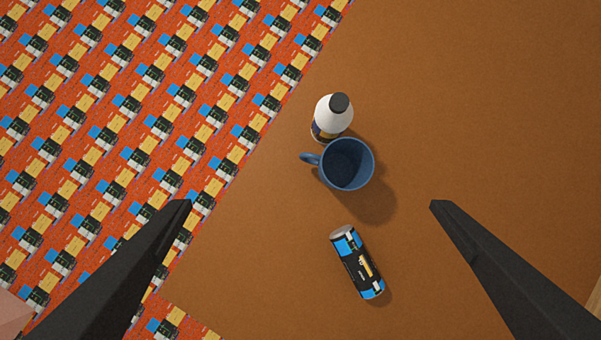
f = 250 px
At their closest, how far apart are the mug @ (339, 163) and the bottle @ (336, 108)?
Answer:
1.2 cm.
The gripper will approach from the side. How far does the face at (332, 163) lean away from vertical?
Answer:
90°.
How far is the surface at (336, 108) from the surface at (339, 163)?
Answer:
17.7 cm.
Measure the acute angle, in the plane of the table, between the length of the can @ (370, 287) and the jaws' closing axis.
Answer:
61°.
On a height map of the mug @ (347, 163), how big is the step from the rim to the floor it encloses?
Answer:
11.4 cm.
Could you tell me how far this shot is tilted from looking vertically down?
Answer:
6°.
